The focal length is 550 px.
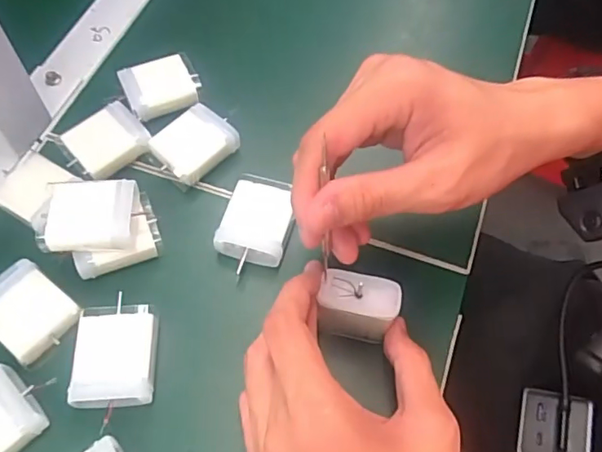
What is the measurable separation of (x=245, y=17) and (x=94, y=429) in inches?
14.92

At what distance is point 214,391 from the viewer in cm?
29.9

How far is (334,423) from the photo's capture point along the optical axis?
21.5 centimetres

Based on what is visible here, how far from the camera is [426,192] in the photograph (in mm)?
243

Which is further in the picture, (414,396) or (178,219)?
(178,219)

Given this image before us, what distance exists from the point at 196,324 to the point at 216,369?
29mm

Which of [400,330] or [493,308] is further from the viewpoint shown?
[493,308]

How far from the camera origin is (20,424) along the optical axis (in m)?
0.274

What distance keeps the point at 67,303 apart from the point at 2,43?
0.162 m

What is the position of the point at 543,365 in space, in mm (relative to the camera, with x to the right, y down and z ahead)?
(193, 111, 434)

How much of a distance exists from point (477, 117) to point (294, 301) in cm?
11.8

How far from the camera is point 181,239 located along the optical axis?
1.128ft

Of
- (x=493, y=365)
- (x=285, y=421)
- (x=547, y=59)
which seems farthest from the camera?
(x=547, y=59)

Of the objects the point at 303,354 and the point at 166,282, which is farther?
the point at 166,282

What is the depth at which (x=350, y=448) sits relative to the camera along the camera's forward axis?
21.2 centimetres

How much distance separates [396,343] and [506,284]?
25.2 cm

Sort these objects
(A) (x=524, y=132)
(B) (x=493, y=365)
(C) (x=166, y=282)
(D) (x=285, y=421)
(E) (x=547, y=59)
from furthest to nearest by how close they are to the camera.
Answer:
(E) (x=547, y=59) > (B) (x=493, y=365) > (C) (x=166, y=282) > (A) (x=524, y=132) > (D) (x=285, y=421)

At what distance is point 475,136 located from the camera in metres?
0.246

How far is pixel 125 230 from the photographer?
31.4 centimetres

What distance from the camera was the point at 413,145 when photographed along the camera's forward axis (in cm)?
25.1

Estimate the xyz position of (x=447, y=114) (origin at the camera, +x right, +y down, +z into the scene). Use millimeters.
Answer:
(65, -49, 240)

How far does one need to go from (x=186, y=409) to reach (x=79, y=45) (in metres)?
0.292

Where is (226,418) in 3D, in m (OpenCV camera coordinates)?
(-0.040, 0.103, 0.292)
